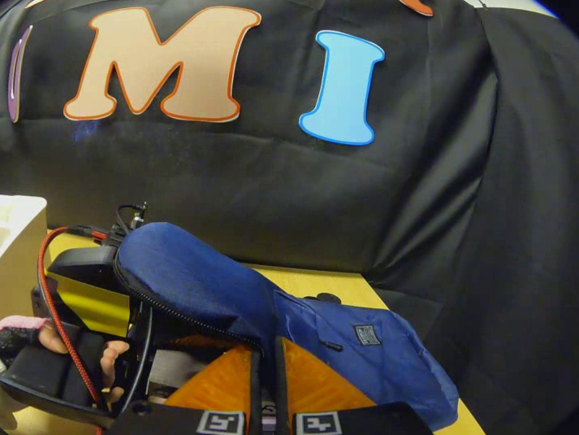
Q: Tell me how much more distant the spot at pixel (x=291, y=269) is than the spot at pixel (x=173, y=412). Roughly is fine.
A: 57cm.
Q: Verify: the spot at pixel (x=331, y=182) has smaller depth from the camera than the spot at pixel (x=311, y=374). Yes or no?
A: No.
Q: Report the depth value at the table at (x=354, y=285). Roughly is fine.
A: 60cm.
